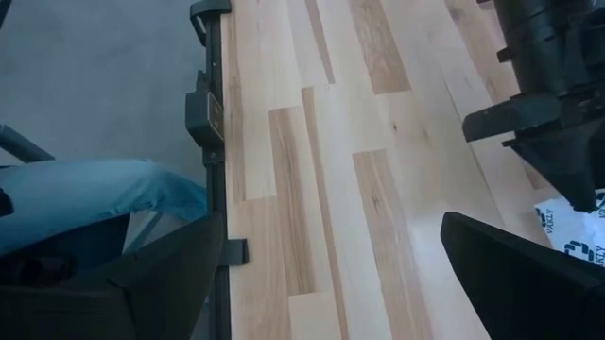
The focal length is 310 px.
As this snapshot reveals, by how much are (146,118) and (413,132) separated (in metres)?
1.337

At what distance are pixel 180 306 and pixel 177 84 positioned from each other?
154.9cm

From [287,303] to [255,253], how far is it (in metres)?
0.057

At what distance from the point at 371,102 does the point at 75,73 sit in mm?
1761

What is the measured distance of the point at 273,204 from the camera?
0.329m

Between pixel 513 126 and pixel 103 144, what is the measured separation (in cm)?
152.7

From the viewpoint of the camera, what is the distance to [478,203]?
0.315 m

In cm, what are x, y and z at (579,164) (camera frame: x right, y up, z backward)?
(20.6, 0.5, -22.7)

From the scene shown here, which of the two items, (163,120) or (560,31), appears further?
(163,120)

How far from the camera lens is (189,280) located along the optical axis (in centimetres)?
8.2

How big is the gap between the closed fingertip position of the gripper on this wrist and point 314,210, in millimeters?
215

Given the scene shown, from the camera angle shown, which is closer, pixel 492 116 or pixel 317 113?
pixel 492 116

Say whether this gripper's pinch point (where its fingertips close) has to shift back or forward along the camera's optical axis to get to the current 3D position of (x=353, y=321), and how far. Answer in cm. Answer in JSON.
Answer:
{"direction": "forward", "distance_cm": 16.9}

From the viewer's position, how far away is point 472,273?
90 millimetres

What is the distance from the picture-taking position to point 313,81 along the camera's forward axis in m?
0.394

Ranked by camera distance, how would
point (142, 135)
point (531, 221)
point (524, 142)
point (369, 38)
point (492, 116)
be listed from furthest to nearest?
point (142, 135)
point (369, 38)
point (531, 221)
point (524, 142)
point (492, 116)

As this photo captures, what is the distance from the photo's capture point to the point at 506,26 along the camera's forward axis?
0.253 meters

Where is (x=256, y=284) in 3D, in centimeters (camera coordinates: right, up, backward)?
(-4.5, -11.0, -29.6)

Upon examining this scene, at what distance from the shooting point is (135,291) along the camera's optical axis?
0.061 metres

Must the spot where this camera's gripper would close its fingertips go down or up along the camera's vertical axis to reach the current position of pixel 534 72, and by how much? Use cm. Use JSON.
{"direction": "up", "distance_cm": 9.7}

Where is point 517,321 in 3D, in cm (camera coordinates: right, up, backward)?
(5.2, -3.7, -7.4)

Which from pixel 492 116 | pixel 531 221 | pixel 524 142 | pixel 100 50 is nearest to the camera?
pixel 492 116

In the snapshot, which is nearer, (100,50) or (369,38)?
(369,38)

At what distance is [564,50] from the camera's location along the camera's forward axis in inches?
8.78

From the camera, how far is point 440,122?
35.7 cm

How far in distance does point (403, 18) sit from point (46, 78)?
6.066ft

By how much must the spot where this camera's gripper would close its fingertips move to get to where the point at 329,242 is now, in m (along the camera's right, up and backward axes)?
(0.016, -0.052, -0.200)
